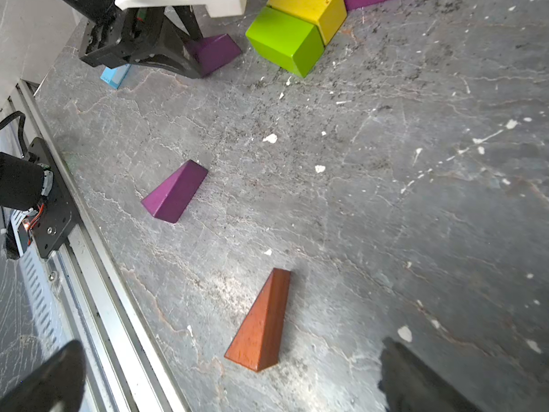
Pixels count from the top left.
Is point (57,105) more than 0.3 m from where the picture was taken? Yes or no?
yes
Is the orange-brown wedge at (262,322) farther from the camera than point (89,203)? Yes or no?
no
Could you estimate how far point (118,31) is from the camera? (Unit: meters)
0.20 m
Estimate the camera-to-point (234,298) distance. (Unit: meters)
0.24 m
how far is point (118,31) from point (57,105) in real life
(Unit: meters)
0.34 m
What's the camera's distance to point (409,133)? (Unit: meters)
0.21 m
